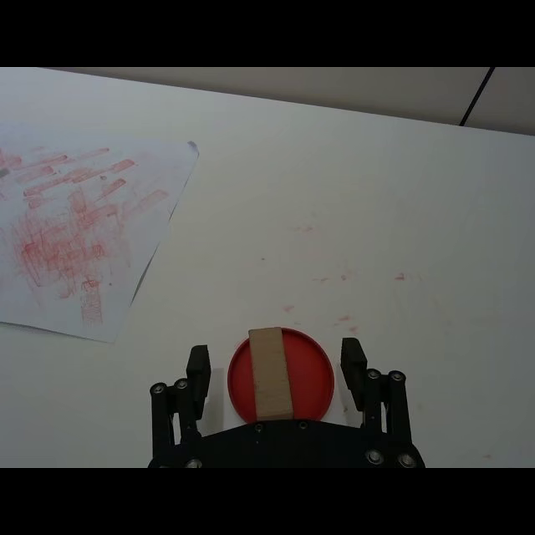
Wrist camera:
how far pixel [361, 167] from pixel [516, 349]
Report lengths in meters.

0.189 m

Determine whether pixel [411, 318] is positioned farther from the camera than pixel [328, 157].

No

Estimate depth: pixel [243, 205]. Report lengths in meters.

0.280 m

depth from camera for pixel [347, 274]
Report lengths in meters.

0.242 m

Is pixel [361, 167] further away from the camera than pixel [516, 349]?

Yes

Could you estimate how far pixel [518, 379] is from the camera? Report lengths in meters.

0.200 m

